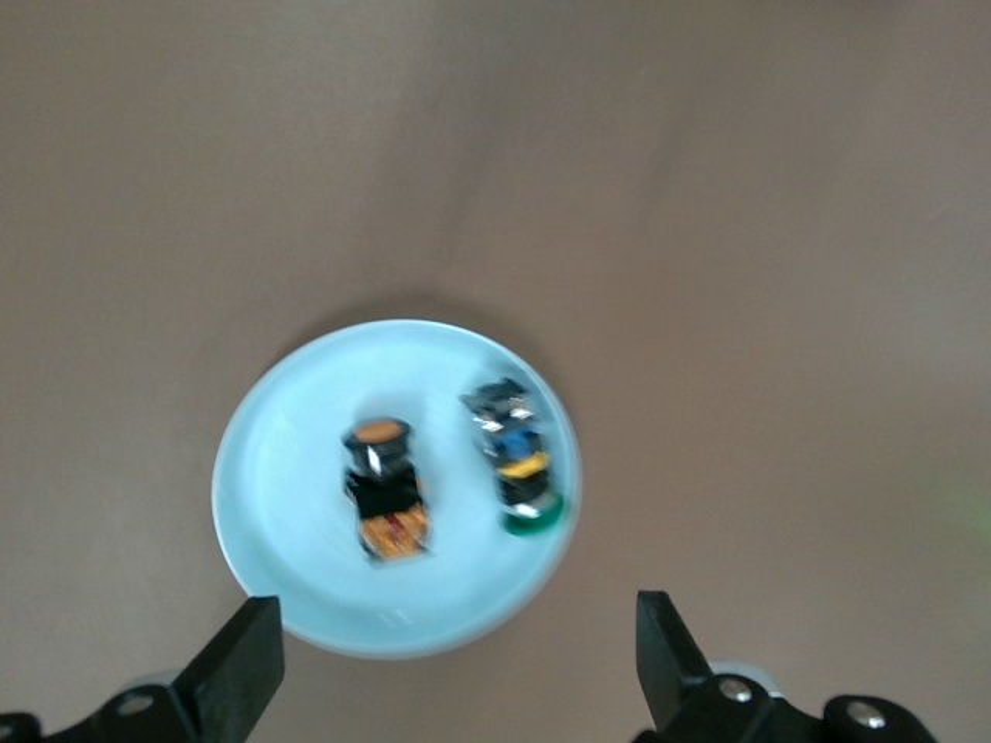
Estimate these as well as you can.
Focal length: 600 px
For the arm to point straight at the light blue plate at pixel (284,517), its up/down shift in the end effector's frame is 0.026 meters down.
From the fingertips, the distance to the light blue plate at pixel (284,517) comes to 0.187 meters.
